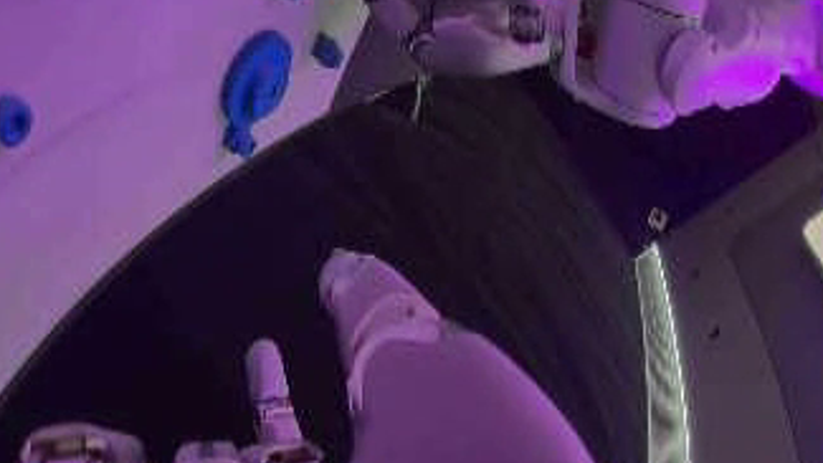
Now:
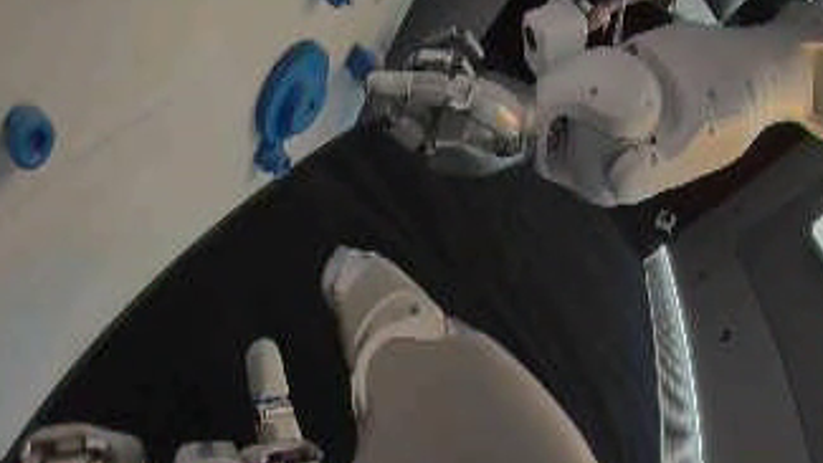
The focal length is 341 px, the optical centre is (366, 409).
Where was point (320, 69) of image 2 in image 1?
[282, 56]
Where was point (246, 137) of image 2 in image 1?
[214, 121]
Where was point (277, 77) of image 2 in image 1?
[239, 65]
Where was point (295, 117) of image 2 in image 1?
[258, 102]
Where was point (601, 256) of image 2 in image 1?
[592, 254]
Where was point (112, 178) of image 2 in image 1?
[87, 154]
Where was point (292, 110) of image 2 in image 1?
[255, 94]
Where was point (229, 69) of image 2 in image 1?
[192, 58]
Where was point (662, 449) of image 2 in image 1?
[651, 447]
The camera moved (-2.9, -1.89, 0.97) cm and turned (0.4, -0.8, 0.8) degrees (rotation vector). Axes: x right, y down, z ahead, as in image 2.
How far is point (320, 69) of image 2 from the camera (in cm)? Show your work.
Same point in image 1: (282, 56)
Lens distortion: too large to triangulate
Depth by eye ≈ 17.4 cm
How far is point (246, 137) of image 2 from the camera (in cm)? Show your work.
Same point in image 1: (214, 121)
Lens distortion: too large to triangulate
Depth by eye ≈ 18.6 cm
